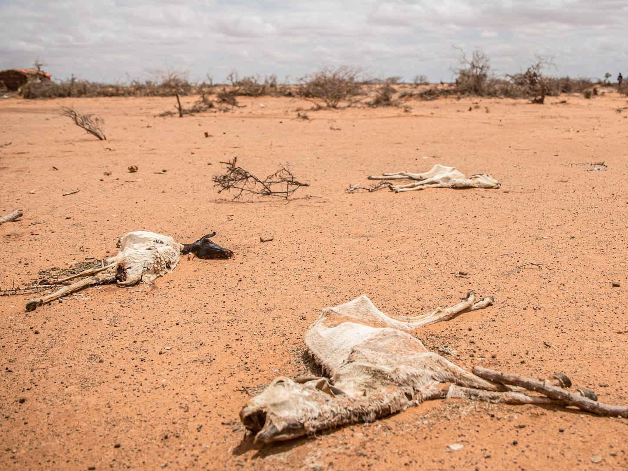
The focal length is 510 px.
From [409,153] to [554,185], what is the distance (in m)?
3.53

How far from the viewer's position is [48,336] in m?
3.63

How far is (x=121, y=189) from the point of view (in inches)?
307

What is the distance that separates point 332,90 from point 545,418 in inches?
738

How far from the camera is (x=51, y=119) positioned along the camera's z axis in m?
17.7

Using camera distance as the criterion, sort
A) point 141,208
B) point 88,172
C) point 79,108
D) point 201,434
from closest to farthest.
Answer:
point 201,434 → point 141,208 → point 88,172 → point 79,108

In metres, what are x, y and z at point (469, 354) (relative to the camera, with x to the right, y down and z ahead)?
(0.95, 0.73, 3.07)

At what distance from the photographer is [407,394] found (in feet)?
8.18

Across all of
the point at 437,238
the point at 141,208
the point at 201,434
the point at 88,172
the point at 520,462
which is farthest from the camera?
the point at 88,172

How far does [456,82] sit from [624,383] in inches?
875

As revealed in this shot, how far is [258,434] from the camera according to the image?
221 centimetres

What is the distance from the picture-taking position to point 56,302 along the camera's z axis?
13.6ft

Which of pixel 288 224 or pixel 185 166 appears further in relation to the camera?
pixel 185 166

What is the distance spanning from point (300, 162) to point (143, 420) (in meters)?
7.34

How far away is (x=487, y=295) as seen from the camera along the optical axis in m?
3.89

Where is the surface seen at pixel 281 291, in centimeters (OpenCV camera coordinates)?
(-26, 45, 420)

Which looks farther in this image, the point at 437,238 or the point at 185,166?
the point at 185,166

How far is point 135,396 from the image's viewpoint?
9.63ft

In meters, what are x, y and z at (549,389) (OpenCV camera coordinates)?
(1.15, 0.75, 2.41)

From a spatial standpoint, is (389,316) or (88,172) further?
(88,172)

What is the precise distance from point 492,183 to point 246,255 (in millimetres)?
3990

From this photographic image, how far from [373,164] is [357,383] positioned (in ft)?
23.6

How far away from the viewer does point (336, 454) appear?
2.27m
